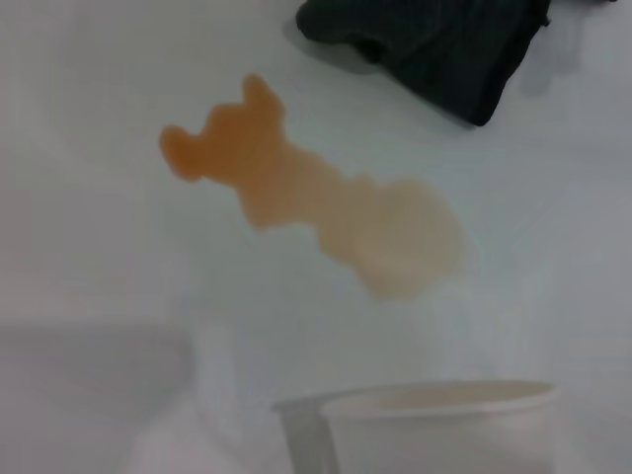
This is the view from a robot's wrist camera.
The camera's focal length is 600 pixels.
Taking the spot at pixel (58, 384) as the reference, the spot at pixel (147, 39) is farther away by 4.8cm.
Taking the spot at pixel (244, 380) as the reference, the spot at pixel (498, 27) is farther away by 6.8cm.
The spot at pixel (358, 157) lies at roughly 26.3cm from the camera.
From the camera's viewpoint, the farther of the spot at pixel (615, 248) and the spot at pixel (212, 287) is the spot at pixel (615, 248).
